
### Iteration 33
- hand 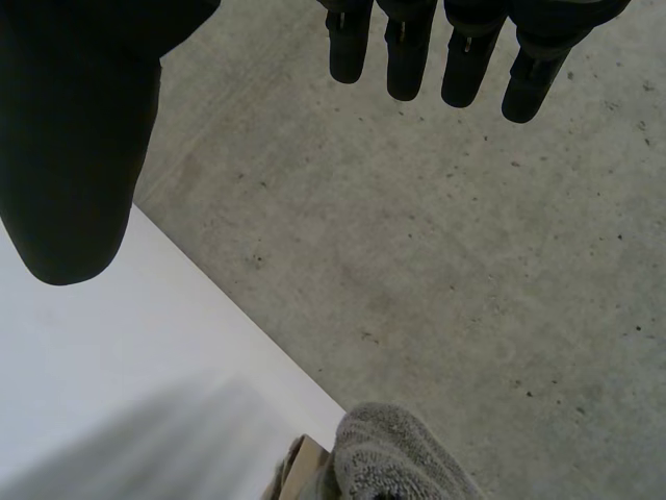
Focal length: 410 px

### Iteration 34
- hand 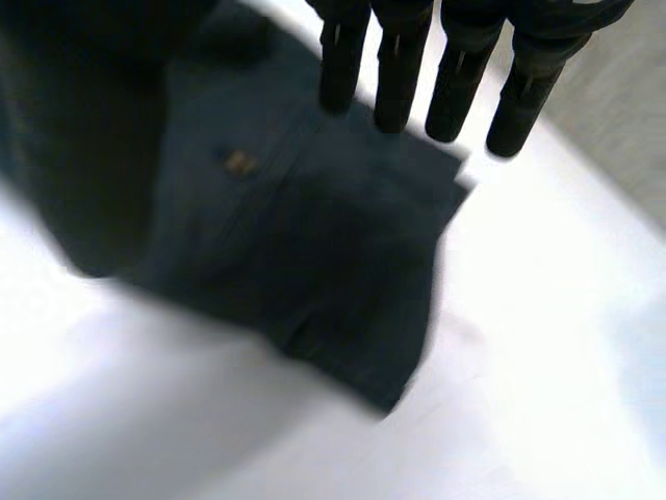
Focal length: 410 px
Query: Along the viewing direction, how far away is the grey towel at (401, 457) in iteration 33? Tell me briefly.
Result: The depth is 8.8 in.
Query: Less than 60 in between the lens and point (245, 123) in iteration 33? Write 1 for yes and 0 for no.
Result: 1
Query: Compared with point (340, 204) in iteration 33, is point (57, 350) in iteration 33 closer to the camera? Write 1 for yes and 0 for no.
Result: 1
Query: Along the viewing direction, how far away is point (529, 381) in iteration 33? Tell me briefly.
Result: Its depth is about 23.6 in.
